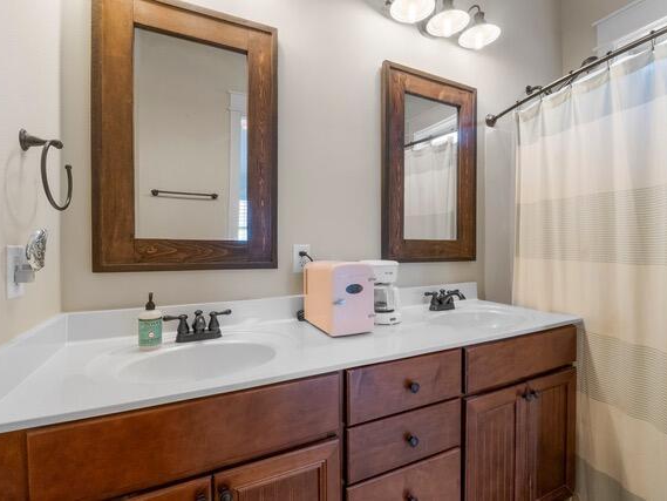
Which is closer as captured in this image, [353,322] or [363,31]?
[353,322]

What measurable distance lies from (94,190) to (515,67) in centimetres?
226

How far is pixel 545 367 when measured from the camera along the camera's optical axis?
4.23 feet

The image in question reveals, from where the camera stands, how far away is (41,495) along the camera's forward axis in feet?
1.94

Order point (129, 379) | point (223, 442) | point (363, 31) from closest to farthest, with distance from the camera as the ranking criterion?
point (223, 442) < point (129, 379) < point (363, 31)

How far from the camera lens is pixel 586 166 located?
1.40 metres

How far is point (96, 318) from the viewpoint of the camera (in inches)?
41.0

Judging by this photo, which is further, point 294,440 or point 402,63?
point 402,63

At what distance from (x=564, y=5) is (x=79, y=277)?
3022 millimetres

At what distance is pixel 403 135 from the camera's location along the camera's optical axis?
62.8 inches

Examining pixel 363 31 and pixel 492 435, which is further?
pixel 363 31

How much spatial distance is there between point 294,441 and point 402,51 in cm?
172

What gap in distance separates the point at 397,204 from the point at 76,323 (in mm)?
1338

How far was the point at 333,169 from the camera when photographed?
4.75 feet

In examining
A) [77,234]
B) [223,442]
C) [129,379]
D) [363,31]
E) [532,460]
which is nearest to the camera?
[223,442]

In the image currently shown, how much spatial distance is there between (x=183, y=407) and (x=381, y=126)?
4.51ft

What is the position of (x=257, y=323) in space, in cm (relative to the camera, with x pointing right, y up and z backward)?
(-30, -28, -126)

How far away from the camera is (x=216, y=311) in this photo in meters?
1.19

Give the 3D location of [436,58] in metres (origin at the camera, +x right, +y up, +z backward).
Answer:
(0.53, 1.00, -1.71)

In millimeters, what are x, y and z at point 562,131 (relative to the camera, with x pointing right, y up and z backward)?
(1046, 542, -1515)

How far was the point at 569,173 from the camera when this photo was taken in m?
1.47

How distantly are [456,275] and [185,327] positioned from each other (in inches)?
54.2

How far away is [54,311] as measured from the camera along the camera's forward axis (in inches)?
38.6
